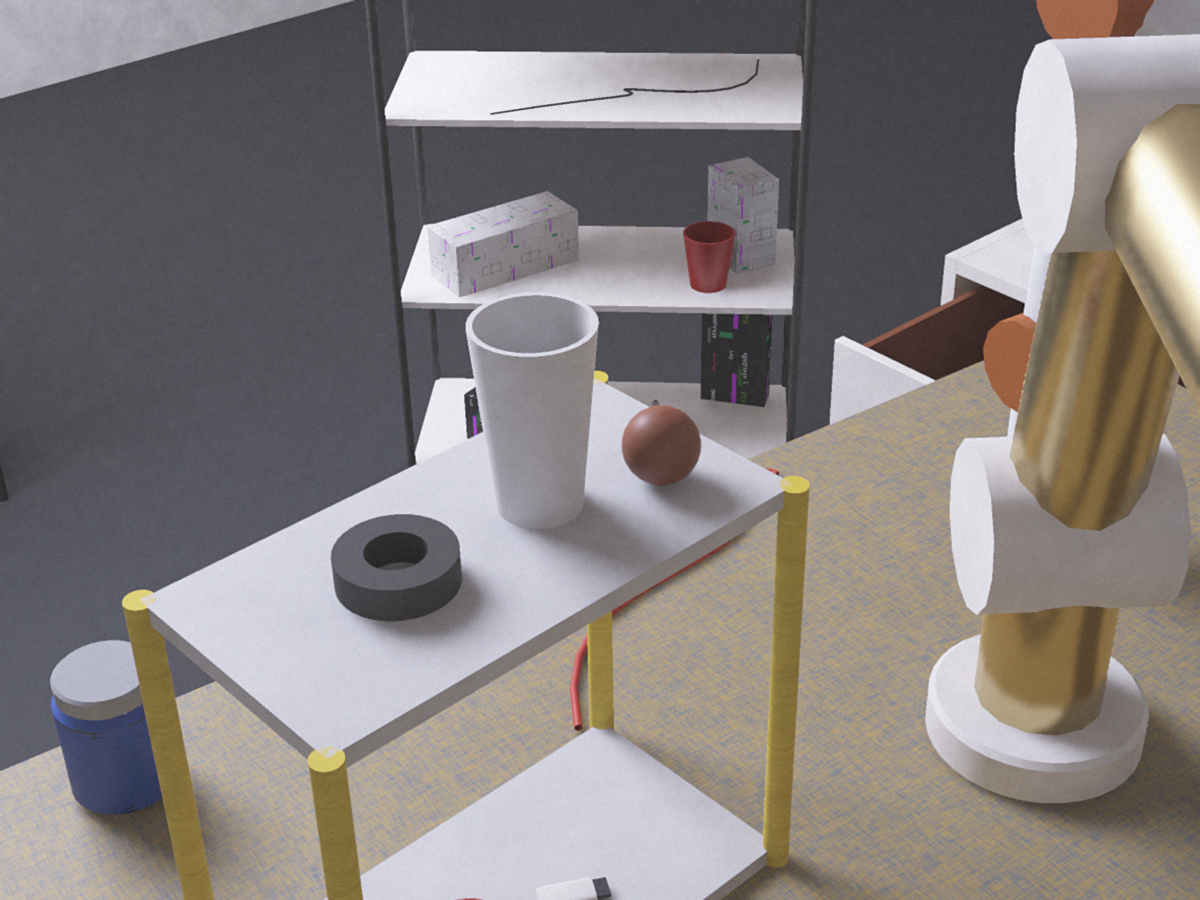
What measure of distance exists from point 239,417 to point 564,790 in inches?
79.03

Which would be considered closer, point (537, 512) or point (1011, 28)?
point (537, 512)

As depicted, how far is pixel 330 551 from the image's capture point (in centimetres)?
90.5

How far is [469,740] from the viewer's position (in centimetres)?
119.7

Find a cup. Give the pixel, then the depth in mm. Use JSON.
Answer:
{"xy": [535, 402], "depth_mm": 868}

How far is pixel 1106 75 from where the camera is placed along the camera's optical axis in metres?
0.863

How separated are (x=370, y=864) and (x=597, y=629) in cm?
20.4

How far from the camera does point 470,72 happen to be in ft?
7.478

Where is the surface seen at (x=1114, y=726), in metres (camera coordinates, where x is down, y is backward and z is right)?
(0.179, -1.146, 0.333)

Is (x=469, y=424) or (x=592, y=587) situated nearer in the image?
(x=592, y=587)

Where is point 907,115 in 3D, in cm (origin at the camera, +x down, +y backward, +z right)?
(-77.7, -410.6, 71.4)

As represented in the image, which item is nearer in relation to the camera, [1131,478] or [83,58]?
[1131,478]

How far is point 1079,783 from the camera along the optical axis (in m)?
1.124

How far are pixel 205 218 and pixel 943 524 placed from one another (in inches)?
102.82

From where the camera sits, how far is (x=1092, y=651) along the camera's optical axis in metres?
1.108

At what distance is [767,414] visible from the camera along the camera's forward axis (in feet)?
8.271

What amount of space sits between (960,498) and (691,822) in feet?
0.873

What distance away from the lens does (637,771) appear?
1.152 metres
